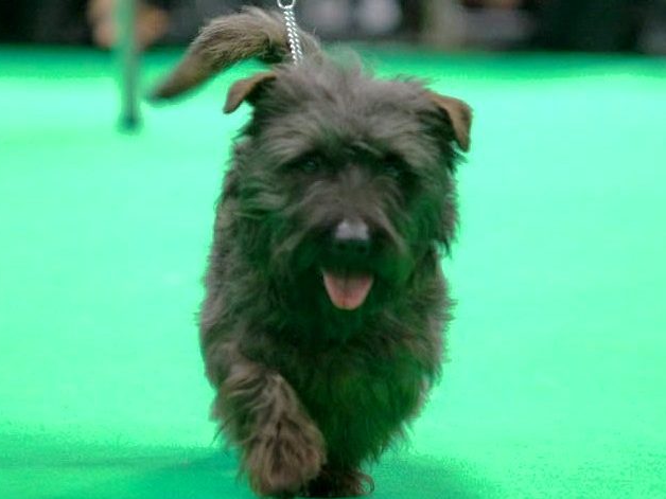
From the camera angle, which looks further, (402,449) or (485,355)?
(485,355)

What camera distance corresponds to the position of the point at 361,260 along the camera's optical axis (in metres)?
2.91

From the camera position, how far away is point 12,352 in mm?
4879

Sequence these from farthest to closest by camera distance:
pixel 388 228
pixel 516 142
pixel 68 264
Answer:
pixel 516 142, pixel 68 264, pixel 388 228

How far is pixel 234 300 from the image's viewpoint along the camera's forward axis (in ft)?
10.8

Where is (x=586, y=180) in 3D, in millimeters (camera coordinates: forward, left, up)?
(8725, -1522, 413)

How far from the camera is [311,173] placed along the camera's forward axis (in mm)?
3037

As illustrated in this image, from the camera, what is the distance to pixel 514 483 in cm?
370

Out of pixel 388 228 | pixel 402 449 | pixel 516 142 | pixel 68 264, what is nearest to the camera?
pixel 388 228

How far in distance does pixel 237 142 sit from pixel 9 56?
1135 centimetres

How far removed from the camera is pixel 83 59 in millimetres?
14139

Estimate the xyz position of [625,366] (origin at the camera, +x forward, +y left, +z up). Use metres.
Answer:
(4.86, -0.98, -0.39)

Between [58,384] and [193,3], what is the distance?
420 inches

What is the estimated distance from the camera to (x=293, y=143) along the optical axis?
9.96 feet

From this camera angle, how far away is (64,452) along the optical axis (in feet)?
12.8

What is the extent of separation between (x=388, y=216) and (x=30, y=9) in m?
12.4

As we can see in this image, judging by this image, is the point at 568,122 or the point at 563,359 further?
the point at 568,122

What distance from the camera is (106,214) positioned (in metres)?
7.32

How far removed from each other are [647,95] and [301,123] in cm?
931

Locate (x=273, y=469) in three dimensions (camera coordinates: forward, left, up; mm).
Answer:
(3064, 126, -465)

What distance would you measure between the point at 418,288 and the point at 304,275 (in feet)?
1.09

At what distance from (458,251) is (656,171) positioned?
275 centimetres

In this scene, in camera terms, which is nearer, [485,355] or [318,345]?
[318,345]
